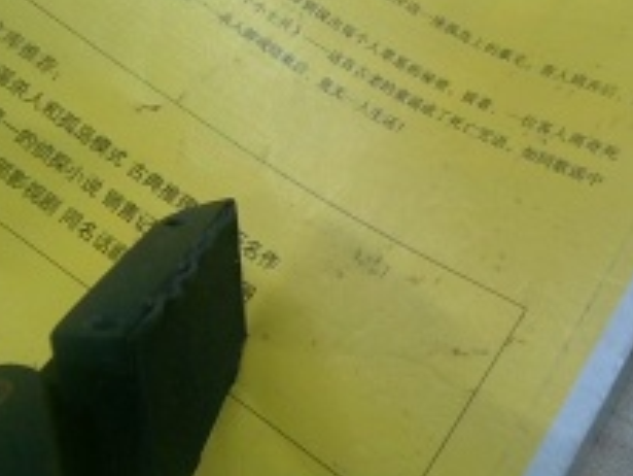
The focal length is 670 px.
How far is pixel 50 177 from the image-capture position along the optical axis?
0.363 ft

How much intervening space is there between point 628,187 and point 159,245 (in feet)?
0.20

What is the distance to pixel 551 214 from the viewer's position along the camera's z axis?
0.09 meters

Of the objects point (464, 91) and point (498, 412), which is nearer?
point (498, 412)

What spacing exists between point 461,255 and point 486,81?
0.03 metres

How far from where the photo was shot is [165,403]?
69 millimetres

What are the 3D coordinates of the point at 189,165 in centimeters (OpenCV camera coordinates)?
(-2.0, -1.2, 10.9)

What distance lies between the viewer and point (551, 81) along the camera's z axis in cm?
10.1

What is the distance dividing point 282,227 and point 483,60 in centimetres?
4.3

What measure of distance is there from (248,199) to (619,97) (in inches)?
2.31

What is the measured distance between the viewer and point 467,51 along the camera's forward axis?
0.363 feet

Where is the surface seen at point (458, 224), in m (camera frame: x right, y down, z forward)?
(0.021, -0.002, 0.095)

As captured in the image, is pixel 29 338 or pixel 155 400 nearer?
pixel 155 400

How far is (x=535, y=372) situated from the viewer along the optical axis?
0.271 ft

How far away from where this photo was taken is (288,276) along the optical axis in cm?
9.9

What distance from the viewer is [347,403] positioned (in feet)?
0.29

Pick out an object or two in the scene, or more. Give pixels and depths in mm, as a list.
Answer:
- book (223, 38): 118 mm
